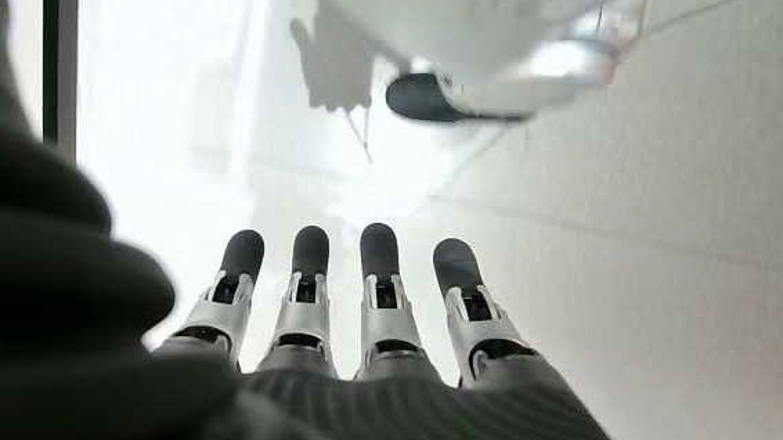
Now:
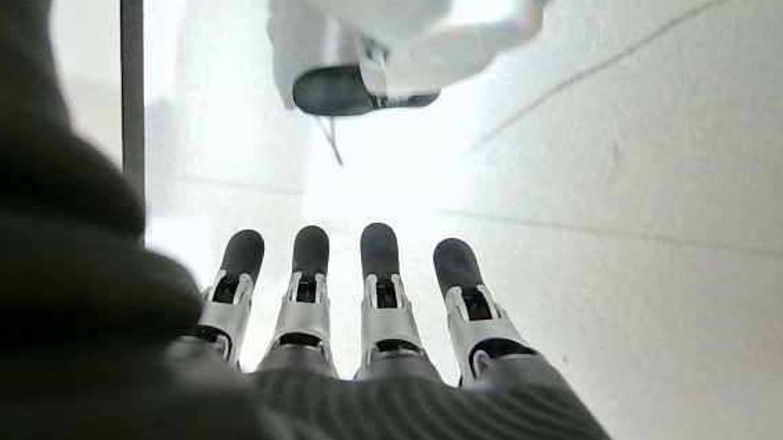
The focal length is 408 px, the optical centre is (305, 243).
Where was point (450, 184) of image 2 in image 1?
[346, 154]
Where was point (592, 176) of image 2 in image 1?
[481, 154]
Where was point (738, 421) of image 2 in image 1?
[626, 411]
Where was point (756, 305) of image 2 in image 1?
[642, 293]
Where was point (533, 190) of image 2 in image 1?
[424, 164]
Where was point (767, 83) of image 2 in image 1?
[657, 67]
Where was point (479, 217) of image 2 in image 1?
[373, 189]
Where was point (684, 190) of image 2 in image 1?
[569, 172]
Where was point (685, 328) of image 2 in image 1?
[570, 312]
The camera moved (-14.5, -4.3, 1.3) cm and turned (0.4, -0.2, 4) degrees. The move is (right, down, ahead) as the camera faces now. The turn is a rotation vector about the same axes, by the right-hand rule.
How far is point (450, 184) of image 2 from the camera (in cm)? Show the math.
Match in image 1: (346, 154)
Lens distortion: small
Without the rotation = (346, 154) rotated by (-0.4, 0.2, -4) degrees = (341, 154)
Disparity in x = 341 − 450 = -109 px
Pixels from centre = 341 − 305 = 36 px
Depth = (focal length × move right − pixels from centre × move ahead) / disparity = (408 × (-14.5) − 36 × 1.3) / (-109) = (-5916 − 46.8) / (-109) = -5962.8 / (-109) = 54.7 cm
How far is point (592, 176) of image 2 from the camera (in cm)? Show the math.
Match in image 1: (481, 154)
Lens distortion: small
Without the rotation = (481, 154) rotated by (-0.4, 0.2, -4) degrees = (476, 145)
Disparity in x = 476 − 592 = -116 px
Pixels from centre = 476 − 305 = 171 px
Depth = (focal length × move right − pixels from centre × move ahead) / disparity = (408 × (-14.5) − 171 × 1.3) / (-116) = (-5916 − 222.3) / (-116) = -6138.3 / (-116) = 52.9 cm
